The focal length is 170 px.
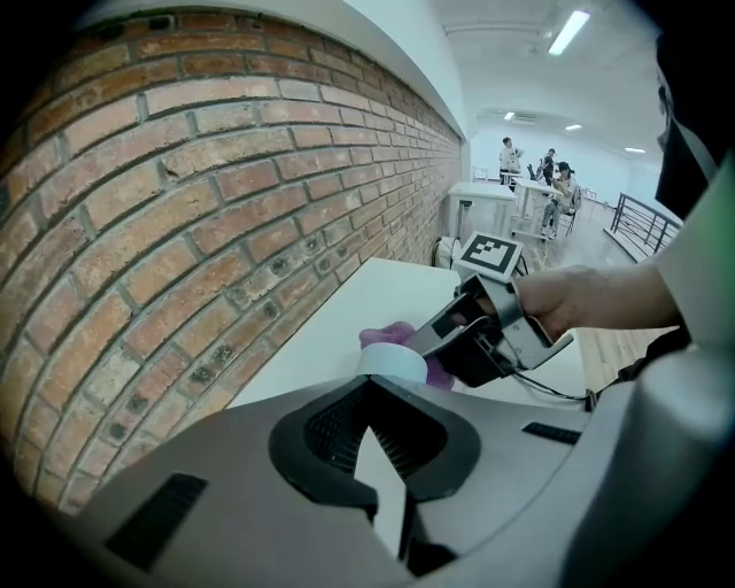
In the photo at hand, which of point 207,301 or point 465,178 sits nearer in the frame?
point 207,301

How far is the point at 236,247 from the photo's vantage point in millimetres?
248

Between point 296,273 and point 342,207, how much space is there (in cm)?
22.5

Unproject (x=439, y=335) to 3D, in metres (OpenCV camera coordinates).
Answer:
(0.077, 0.045, 0.170)

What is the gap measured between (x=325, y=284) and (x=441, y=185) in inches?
64.92

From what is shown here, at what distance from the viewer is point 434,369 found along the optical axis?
0.586 ft

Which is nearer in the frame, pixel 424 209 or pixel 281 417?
pixel 281 417

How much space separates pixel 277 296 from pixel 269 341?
9.9 cm

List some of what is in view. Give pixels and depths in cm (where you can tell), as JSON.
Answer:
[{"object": "pale cylinder", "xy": [395, 365]}, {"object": "cloth", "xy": [388, 337], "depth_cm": 21.8}]

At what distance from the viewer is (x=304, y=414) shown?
6.1 centimetres

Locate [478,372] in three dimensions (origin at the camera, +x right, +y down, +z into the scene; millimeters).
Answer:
(134, 95, 174)

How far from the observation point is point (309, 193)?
34.6 centimetres

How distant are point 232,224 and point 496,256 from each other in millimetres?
375

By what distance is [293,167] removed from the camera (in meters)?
0.29

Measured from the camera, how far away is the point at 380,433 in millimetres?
91

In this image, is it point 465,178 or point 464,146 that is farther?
point 465,178

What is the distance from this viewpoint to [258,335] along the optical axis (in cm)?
31.5

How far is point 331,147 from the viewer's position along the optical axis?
355 mm
